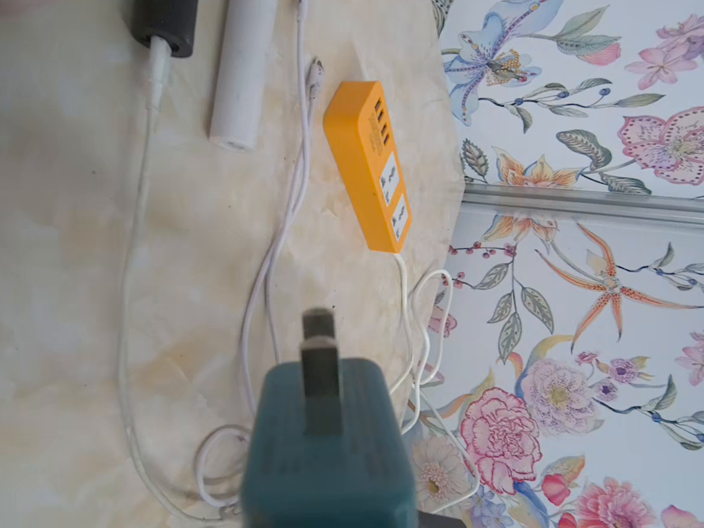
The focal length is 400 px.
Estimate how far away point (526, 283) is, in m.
0.74
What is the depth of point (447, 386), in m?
0.74
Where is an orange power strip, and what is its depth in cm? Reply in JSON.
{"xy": [357, 121], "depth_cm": 29.0}
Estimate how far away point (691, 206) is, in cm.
65.0
